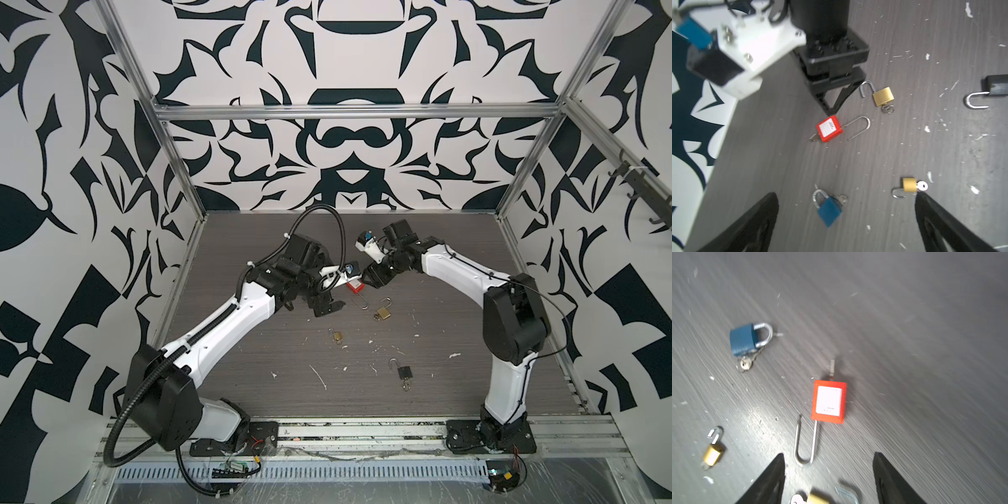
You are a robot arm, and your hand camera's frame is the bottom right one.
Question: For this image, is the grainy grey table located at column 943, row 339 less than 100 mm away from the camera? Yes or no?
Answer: No

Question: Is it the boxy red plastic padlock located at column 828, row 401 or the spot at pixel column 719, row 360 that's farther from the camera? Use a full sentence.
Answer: Measured from the camera, the farther of the boxy red plastic padlock located at column 828, row 401 and the spot at pixel column 719, row 360 is the spot at pixel column 719, row 360.

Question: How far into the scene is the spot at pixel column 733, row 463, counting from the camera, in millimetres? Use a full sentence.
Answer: The spot at pixel column 733, row 463 sits 187 mm from the camera.

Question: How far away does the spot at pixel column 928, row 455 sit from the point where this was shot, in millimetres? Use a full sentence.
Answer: The spot at pixel column 928, row 455 appears at a camera distance of 173 mm.

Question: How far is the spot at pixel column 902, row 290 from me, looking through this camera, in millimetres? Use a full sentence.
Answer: The camera's distance to the spot at pixel column 902, row 290 comes out to 200 mm.

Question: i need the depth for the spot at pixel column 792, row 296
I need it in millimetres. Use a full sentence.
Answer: The distance from the camera to the spot at pixel column 792, row 296 is 209 mm.

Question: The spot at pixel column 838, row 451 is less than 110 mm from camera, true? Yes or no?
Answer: No

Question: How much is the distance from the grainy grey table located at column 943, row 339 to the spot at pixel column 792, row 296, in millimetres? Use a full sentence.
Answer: The distance separating the grainy grey table located at column 943, row 339 and the spot at pixel column 792, row 296 is roughly 214 mm.

